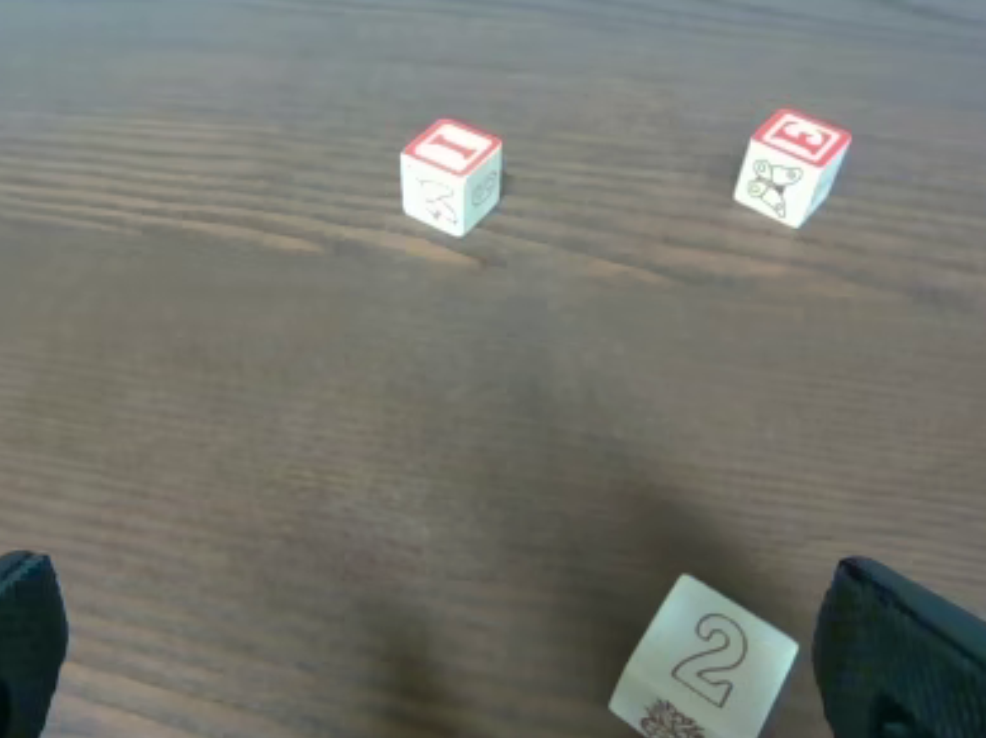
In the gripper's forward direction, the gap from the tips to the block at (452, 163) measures 9 in.
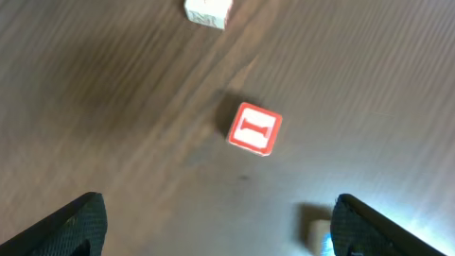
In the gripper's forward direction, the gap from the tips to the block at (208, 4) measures 6 in.
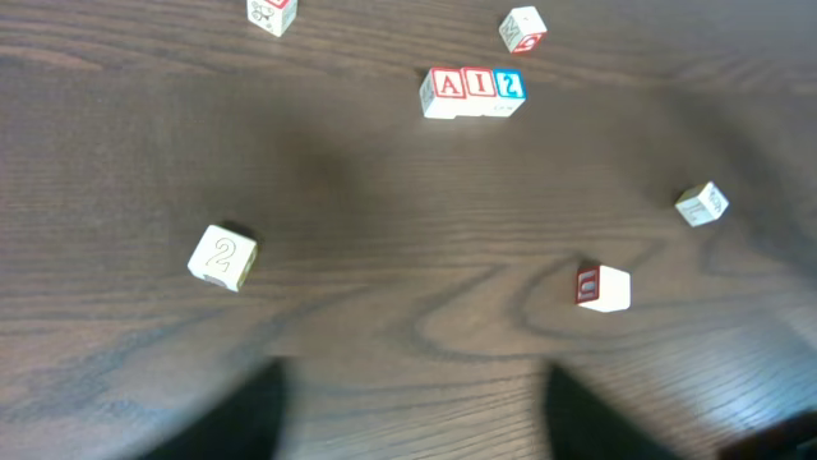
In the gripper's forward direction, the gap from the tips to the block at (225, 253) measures 6 in.
